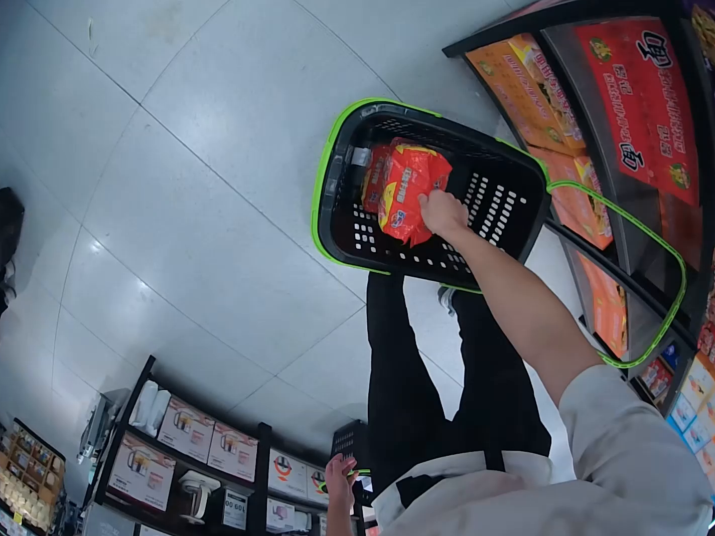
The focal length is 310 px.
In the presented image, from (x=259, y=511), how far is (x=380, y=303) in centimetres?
141.1

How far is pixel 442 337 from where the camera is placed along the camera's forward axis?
1.360 meters

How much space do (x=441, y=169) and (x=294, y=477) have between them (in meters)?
1.937

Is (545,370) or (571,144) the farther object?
(571,144)

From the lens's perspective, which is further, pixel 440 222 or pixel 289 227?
pixel 289 227

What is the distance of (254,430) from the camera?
1696mm

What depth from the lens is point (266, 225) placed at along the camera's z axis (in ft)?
3.583

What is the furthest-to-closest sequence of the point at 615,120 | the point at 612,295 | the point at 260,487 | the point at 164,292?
1. the point at 260,487
2. the point at 164,292
3. the point at 612,295
4. the point at 615,120

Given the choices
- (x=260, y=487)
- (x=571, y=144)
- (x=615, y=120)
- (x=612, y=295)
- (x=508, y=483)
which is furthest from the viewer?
(x=260, y=487)

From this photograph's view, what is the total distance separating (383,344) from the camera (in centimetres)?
70.9

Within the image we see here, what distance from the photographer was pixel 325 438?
1980 mm

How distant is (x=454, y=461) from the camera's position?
42.5cm

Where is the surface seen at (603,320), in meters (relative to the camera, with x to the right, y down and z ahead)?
(1.307, 0.241, 1.231)

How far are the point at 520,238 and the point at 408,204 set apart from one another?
33.5 centimetres

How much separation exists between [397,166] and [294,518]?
1935 millimetres

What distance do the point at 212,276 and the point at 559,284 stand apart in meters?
1.577

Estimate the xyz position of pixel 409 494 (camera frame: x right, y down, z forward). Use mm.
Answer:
(86, 378, 408)

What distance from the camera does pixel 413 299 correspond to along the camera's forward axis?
1.534 metres

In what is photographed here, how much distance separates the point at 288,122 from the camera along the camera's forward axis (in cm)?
93.3

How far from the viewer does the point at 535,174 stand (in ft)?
1.985

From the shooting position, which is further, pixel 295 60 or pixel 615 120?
pixel 295 60

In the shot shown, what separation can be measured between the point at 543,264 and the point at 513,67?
36.96 inches

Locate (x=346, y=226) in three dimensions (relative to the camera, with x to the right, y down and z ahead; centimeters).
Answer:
(-2.9, -11.2, 81.9)
